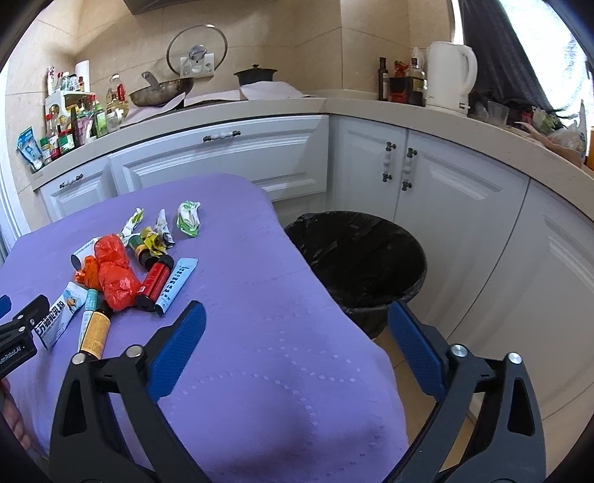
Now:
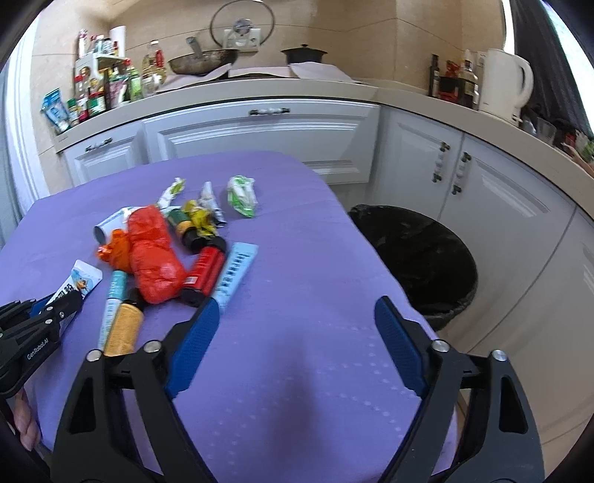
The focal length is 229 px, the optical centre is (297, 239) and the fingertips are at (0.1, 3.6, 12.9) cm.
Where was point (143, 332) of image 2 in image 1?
[110, 335]
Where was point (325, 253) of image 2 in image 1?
[251, 259]
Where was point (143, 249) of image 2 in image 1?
[106, 268]
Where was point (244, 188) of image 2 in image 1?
[190, 212]
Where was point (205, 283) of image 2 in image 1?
[152, 290]
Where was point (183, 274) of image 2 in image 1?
[137, 285]
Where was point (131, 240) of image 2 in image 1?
[98, 263]
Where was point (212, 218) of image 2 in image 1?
[163, 240]
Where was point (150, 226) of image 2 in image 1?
[110, 250]
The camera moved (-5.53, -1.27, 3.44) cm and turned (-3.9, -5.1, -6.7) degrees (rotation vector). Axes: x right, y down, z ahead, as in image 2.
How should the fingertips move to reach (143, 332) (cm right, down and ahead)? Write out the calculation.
Match in image 1: (110, 335)
Lens distortion: too large to triangulate
Depth ≈ 14.0 cm
Right of the camera ≈ -12.2 cm
Down from the camera ≈ 7.4 cm
From the fingertips = (right, down, depth) − fingertips = (-12.2, 7.4, 14.0) − (0.1, 3.6, 12.9) = (-12.3, 3.8, 1.1) cm
Between the fingers? no
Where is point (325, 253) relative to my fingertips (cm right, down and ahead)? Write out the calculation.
Match in image 1: (251, 259)
Lens distortion: small
With the camera's turn undone = (251, 259) rotated by (3.9, 5.1, 6.7) degrees = (271, 239)
Parallax in x = 271 − 325 = -54 px
Pixels from centre = 271 − 297 = -26 px
Depth = (focal length × move right − pixels from centre × move ahead) ÷ parallax = (229 × (-5.53) − (-26) × 3.44) ÷ (-54) = (-1266.37 − (-89.44)) ÷ (-54) = -1176.93 ÷ (-54) = 21.8 cm
Right of the camera = (x − centre x) × depth ÷ focal length = (325 − 297) × 21.8 ÷ 229 = 2.7 cm
Down from the camera = (y − centre y) × depth ÷ focal length = (253 − 239) × 21.8 ÷ 229 = 1.3 cm
From the fingertips = (right, down, depth) − fingertips = (2.7, 1.3, 21.8) − (0.1, 3.6, 12.9) = (2.6, -2.3, 8.9) cm
Between the fingers? no
